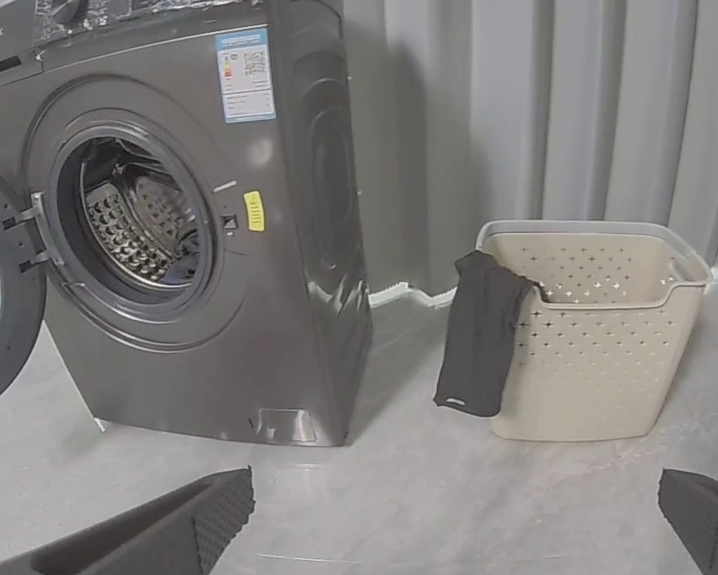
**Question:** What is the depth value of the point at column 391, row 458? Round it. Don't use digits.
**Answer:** thirty-one inches

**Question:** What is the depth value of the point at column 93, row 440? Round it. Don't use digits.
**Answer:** thirty-six inches

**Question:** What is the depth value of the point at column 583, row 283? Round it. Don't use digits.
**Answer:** thirty-two inches

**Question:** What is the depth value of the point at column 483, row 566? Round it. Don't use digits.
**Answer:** twenty-three inches

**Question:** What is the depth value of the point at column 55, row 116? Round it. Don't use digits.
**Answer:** twenty-four inches

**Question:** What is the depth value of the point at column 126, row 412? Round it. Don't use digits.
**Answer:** thirty-six inches

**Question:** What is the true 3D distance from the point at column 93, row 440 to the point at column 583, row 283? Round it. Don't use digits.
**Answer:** forty-four inches

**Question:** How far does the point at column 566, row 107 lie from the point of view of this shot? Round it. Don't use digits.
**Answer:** thirty-eight inches

